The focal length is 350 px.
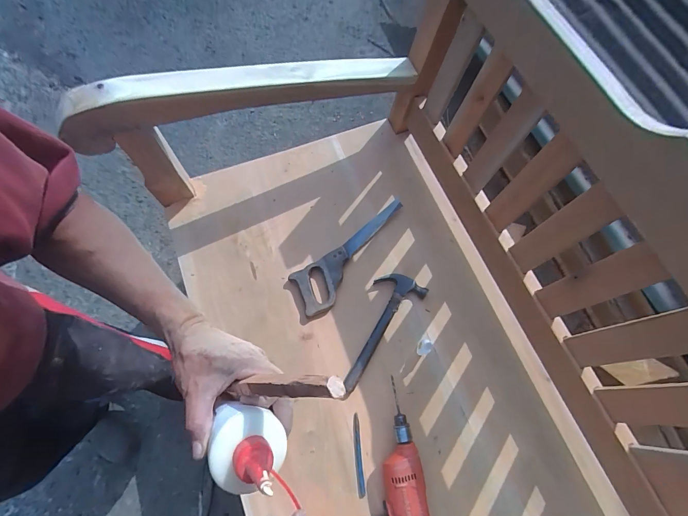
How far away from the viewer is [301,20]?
213.9 cm

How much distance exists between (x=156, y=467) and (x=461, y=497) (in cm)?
95.2

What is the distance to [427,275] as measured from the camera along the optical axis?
85.7cm

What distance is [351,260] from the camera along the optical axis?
0.851 m

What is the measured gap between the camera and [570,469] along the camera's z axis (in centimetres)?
69.5

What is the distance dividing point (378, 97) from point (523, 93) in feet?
3.892

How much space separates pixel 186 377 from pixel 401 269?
0.618 m

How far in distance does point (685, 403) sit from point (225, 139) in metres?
1.750

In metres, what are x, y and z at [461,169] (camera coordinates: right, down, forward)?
(0.277, -0.210, 0.827)

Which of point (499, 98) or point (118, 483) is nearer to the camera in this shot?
point (499, 98)

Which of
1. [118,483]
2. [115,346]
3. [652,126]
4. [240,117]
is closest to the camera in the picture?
[652,126]

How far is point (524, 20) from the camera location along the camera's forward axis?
571 mm

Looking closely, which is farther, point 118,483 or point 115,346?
point 118,483

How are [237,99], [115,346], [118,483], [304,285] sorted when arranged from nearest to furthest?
[115,346] → [237,99] → [304,285] → [118,483]

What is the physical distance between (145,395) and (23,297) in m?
0.822

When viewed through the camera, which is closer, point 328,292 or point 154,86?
point 154,86

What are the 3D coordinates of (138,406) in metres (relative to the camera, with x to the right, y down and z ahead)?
(-0.679, 0.490, 1.153)

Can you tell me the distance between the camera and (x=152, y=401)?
3.827 ft

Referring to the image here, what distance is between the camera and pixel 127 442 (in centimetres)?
112.9

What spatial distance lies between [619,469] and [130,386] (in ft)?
3.031

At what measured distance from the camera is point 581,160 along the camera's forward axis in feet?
1.726

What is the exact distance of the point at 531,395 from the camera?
2.447 feet

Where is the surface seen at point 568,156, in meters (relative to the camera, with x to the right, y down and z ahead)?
(0.347, -0.157, 0.540)
